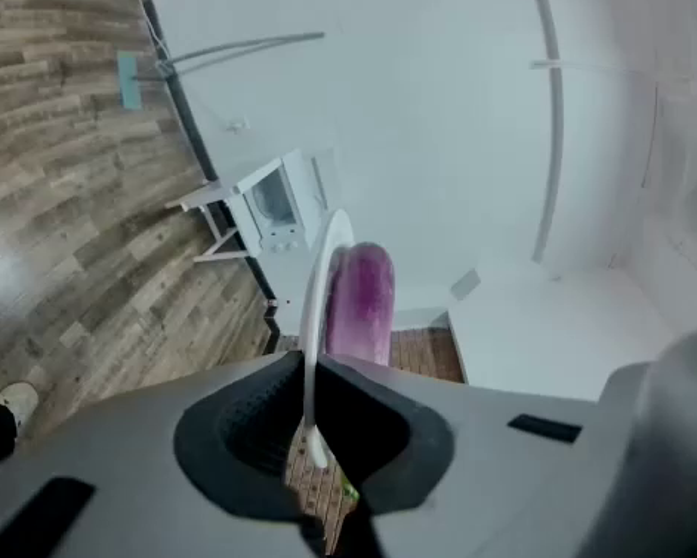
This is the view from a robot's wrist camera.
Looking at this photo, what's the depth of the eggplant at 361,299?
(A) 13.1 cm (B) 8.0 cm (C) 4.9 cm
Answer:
(A) 13.1 cm
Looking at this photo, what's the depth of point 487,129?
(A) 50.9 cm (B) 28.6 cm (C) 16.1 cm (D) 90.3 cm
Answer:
(D) 90.3 cm
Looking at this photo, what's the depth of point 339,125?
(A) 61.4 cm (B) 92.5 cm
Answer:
(B) 92.5 cm
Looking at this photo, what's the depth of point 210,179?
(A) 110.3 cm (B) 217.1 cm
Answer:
(A) 110.3 cm
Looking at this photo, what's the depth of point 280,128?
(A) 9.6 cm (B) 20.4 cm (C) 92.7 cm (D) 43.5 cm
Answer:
(C) 92.7 cm
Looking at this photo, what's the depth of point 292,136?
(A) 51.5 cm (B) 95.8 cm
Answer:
(B) 95.8 cm
